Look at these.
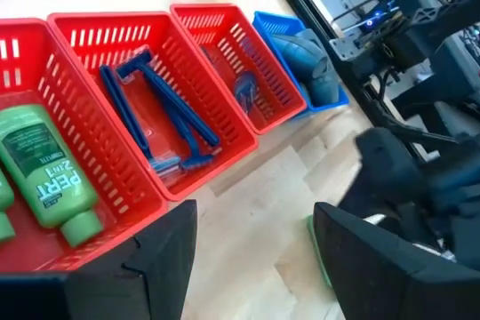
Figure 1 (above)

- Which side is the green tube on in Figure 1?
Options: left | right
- left
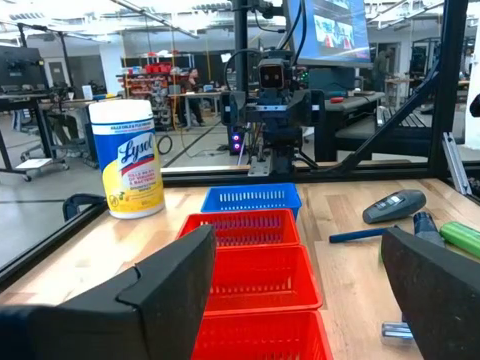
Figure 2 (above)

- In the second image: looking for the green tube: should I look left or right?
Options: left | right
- right
